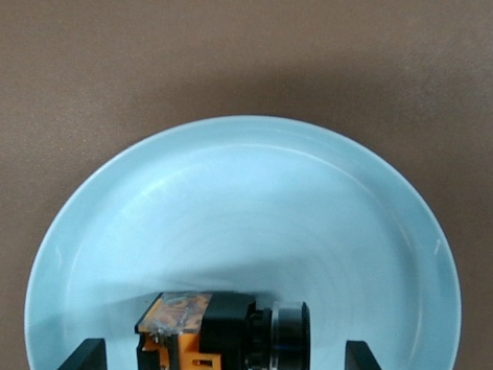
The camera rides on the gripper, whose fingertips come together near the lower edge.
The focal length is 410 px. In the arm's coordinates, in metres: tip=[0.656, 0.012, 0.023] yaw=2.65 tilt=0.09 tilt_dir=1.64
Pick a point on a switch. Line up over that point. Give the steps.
Switch: pixel (221, 341)
Spot straight below the gripper: (225, 362)
Offset right in the picture ≈ -0.001 m
Offset up in the picture ≈ 0.014 m
Picture right, in the arm's axes = (cos(yaw), sin(yaw)) = (cos(2.65), sin(2.65)) = (-0.882, 0.472)
Picture up, in the arm's axes = (-sin(yaw), cos(yaw)) = (-0.472, -0.882)
Move = offset right * picture right + offset up * picture up = -0.001 * (-0.882, 0.472) + 0.014 * (-0.472, -0.882) = (-0.006, -0.013) m
Goal = tip + move = (0.656, 0.012) + (-0.006, -0.013) = (0.650, -0.001) m
Distance to move = sqrt((-0.006)^2 + (-0.013)^2) = 0.014 m
Lined up to begin with (within 0.02 m)? 0.014 < 0.02, so yes
